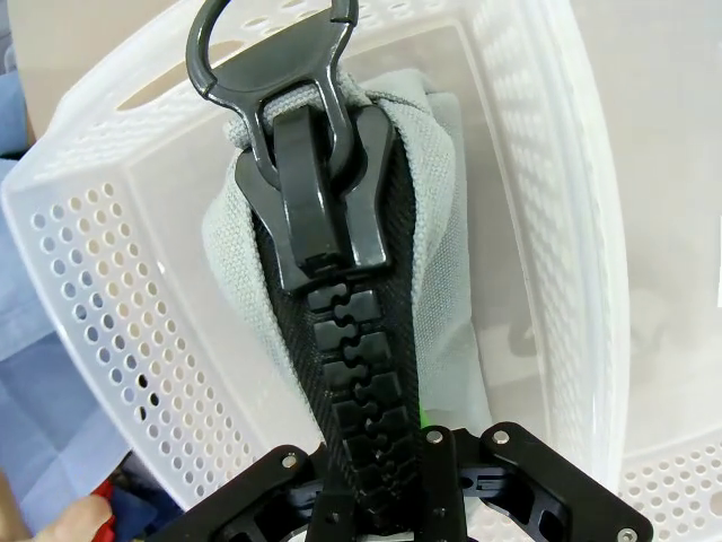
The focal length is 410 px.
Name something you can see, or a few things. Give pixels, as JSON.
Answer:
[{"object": "strap-like band", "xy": [340, 340]}]

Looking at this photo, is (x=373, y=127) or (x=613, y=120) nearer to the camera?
(x=373, y=127)

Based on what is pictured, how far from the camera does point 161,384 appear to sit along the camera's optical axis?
197 millimetres

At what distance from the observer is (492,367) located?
196 millimetres

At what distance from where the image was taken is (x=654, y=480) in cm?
18.1

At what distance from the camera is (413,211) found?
85 millimetres

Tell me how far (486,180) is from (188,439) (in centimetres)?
20.4

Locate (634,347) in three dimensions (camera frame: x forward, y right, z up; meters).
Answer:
(0.173, 0.137, -0.035)

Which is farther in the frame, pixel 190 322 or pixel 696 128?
pixel 190 322

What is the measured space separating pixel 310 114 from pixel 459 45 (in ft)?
0.313

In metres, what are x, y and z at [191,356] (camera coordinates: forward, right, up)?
(0.218, -0.099, -0.045)

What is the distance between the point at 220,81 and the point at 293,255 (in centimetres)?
4.4

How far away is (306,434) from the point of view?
0.790 feet

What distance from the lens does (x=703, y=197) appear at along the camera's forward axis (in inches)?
5.39

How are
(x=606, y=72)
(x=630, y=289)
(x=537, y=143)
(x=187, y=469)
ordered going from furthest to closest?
(x=187, y=469) → (x=630, y=289) → (x=606, y=72) → (x=537, y=143)

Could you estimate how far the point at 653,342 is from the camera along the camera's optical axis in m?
0.170

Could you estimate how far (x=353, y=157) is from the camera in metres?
0.081

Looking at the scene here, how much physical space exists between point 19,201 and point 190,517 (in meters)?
0.153
